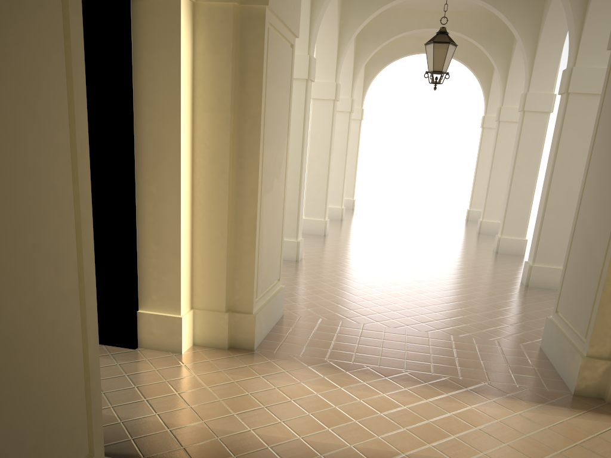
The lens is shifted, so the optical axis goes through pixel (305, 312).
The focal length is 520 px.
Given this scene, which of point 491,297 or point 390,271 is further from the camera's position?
point 390,271

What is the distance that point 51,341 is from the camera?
247 centimetres

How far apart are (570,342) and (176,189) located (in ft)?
15.1

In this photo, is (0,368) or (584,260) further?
(584,260)

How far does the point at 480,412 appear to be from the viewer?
16.3ft

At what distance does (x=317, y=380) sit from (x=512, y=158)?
35.1 feet

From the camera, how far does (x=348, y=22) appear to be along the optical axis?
1315 centimetres

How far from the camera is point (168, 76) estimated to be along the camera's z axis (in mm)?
5054

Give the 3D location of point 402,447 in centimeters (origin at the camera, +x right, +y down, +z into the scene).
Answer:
(79, 111, 428)

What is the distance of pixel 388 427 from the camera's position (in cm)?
458

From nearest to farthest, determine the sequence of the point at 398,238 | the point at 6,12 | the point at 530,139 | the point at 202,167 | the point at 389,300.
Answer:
1. the point at 6,12
2. the point at 202,167
3. the point at 389,300
4. the point at 530,139
5. the point at 398,238

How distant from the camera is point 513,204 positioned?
13575mm

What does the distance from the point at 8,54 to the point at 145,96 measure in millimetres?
3380

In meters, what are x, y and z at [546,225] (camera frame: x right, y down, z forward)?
(4.61, -1.66, 10.00)

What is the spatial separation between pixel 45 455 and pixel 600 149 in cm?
609

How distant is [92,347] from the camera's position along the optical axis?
282 cm

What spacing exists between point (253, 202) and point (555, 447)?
377 centimetres

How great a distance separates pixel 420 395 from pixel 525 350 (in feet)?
7.51

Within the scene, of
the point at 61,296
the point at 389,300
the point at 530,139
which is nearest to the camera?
the point at 61,296

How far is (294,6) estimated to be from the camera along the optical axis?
602cm

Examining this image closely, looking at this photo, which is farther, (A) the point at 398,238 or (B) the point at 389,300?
(A) the point at 398,238

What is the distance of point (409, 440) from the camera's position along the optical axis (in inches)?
173

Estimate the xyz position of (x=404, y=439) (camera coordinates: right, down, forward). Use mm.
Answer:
(832, 1074, 4400)
